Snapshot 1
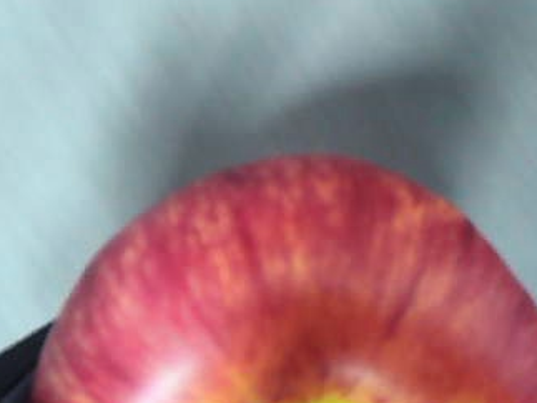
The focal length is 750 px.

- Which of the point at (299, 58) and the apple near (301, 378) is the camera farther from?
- That would be the point at (299, 58).
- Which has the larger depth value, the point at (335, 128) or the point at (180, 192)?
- It would be the point at (335, 128).
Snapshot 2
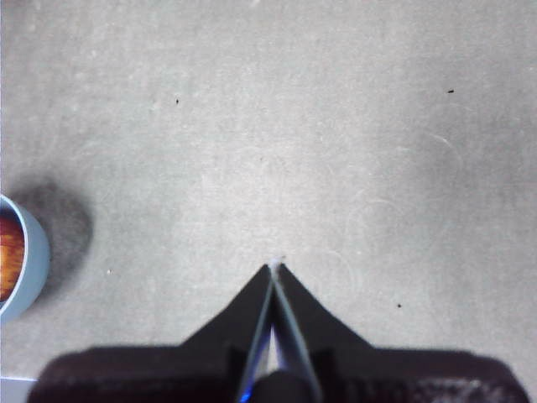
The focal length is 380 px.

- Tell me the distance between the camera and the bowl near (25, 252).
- About 11.3 inches.
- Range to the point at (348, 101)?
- That's 13.2 inches.
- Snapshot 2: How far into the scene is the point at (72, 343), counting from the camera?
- About 12.7 inches from the camera.
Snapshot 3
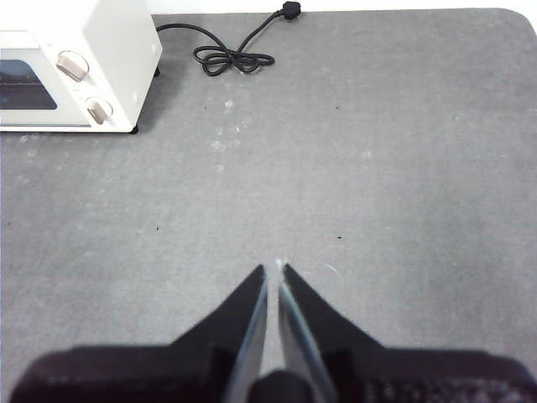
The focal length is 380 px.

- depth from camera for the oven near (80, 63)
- Depth: 18.6 inches.
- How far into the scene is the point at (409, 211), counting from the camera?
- 20.0 inches or so.
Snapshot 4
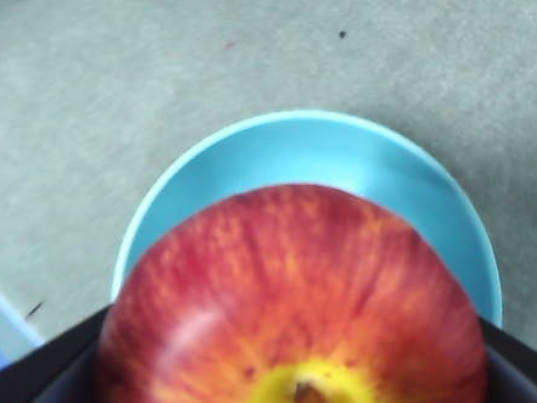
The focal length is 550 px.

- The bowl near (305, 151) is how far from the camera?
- I'd estimate 7.5 inches.
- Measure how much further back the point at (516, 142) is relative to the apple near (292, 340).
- Approximately 5.3 inches.
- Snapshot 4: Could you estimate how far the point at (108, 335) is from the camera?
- The point at (108, 335) sits about 3.7 inches away.
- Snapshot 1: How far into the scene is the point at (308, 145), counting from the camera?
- It's 5.6 inches away.
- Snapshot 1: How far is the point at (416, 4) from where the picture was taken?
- The point at (416, 4) sits about 5.5 inches away.
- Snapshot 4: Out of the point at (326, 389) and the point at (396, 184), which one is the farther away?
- Farther: the point at (396, 184)
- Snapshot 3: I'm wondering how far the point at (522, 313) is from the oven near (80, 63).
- Close to 23.8 inches.
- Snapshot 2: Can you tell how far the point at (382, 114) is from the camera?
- Depth: 12.9 inches.
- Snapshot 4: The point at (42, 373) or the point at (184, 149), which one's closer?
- I'd say the point at (42, 373).
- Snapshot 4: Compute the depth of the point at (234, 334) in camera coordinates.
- About 3.2 inches.
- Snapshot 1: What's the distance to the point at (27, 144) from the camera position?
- Somewhere near 5.7 inches.
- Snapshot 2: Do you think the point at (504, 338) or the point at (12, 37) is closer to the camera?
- Pretty sure it's the point at (504, 338).
